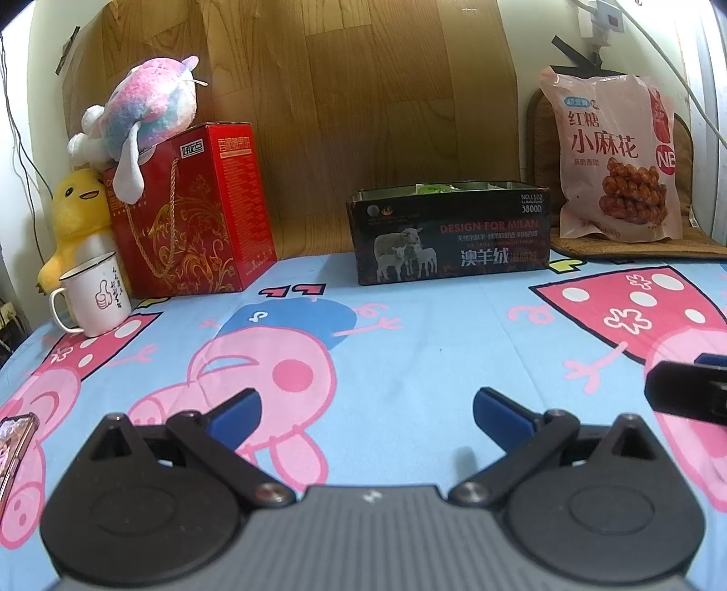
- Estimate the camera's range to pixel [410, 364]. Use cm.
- 22.1 cm
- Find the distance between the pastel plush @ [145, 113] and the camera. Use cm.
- 27.7 cm
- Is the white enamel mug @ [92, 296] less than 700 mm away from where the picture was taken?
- yep
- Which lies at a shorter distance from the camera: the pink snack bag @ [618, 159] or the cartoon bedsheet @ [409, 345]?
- the cartoon bedsheet
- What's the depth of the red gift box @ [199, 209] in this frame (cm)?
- 34.2 cm
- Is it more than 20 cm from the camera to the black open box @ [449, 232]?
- yep
